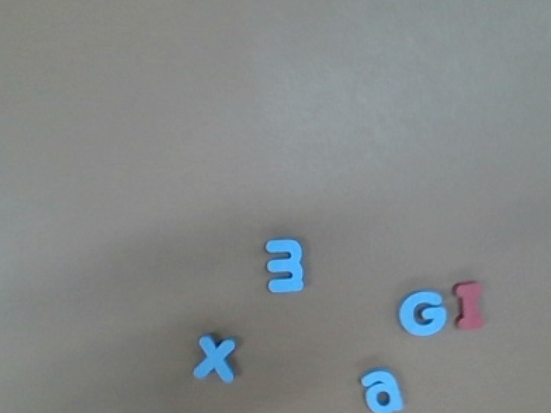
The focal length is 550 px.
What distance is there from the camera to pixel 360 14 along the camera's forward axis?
0.375 metres

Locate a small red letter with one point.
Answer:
[468, 305]

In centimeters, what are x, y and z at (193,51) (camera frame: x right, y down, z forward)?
(-5.6, -10.6, 38.2)

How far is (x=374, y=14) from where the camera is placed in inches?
14.75

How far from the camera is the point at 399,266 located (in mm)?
387

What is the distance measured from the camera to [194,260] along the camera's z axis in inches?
15.45

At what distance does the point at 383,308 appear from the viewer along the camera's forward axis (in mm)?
389

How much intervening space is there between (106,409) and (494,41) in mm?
384

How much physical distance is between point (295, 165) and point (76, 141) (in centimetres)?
15.7

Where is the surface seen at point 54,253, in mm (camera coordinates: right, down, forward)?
(-163, 35, 396)

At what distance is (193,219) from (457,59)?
0.211 m

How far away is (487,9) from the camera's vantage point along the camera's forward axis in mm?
372

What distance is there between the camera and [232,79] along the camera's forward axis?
382mm

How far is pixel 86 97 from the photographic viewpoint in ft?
1.269

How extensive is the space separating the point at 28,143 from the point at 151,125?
9.0 cm
